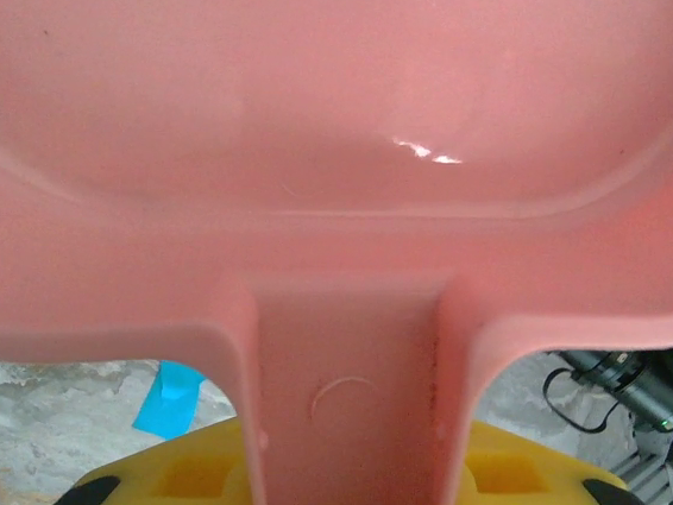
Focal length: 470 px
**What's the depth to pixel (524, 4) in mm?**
In camera coordinates, pixel (524, 4) has a depth of 70 mm.

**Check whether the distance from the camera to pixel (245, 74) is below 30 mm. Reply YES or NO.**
NO.

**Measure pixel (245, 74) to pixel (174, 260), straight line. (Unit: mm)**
Between pixel (245, 74) and pixel (174, 260), the distance is 31 mm.

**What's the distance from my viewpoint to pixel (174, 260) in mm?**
The estimated depth of pixel (174, 260) from the camera is 60 mm.

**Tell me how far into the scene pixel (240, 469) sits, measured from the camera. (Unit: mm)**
Relative to the camera, pixel (240, 469) sits at a depth of 68 mm.

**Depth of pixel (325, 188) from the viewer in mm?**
Measured from the camera, pixel (325, 188) is 76 mm away.

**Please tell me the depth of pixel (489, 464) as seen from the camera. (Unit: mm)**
Pixel (489, 464) sits 69 mm from the camera.

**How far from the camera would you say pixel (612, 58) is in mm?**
The camera is separated from pixel (612, 58) by 73 mm.

